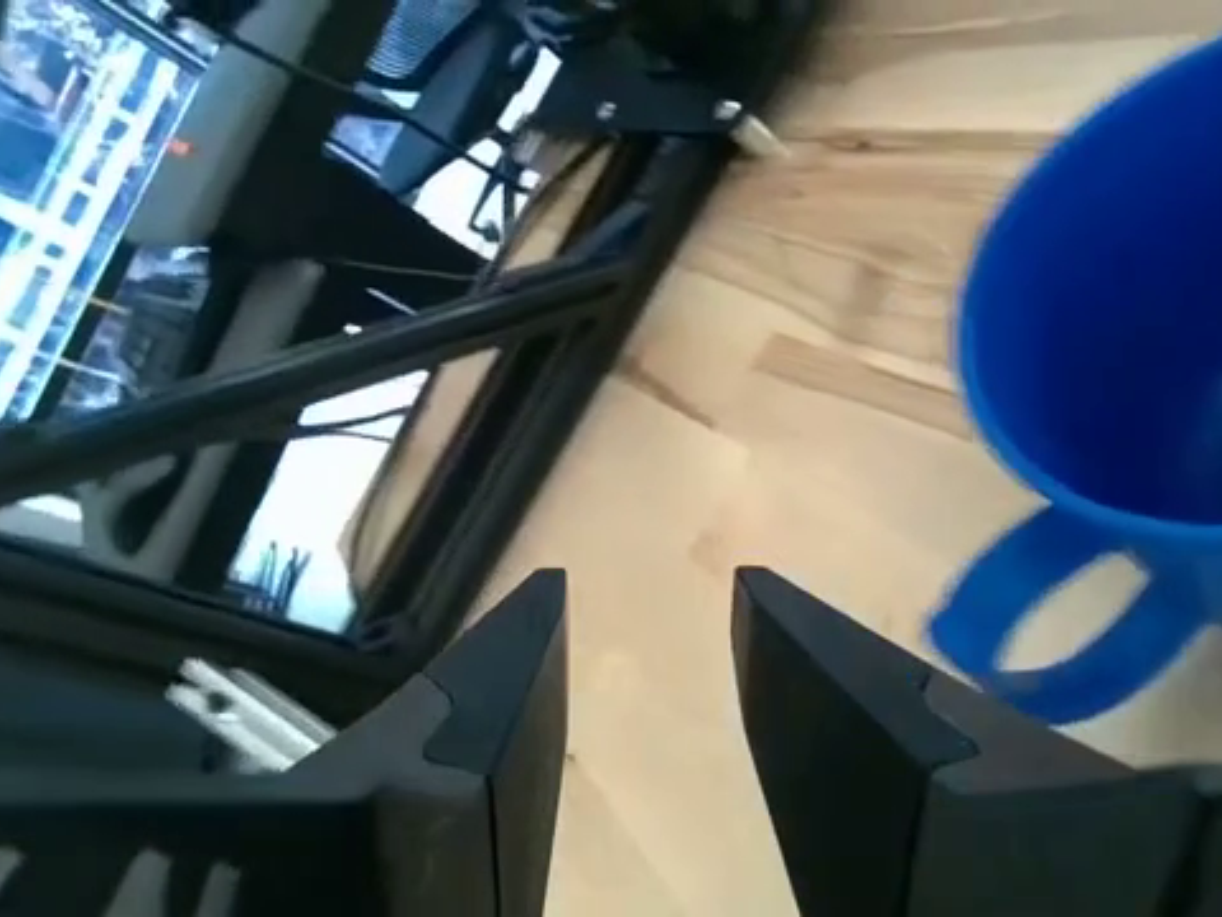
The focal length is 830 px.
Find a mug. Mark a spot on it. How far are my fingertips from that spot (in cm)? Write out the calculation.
Where the fingertips would meet: at (662, 600), depth ≈ 10.9 cm
Mug: at (1167, 334), depth ≈ 17.0 cm
Forward = object depth − fingertip depth = 17.0 − 10.9 = 6.1 cm
Right of the fingertips ≈ 11.1 cm
Down from the fingertips ≈ -4.4 cm
Straight-line distance = √(forward² + right² + down²) = √(6.1² + 11.1² + (-4.4)²) = 13.4 cm
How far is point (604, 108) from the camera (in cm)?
43.5
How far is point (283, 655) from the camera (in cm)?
36.6
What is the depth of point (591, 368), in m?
0.387
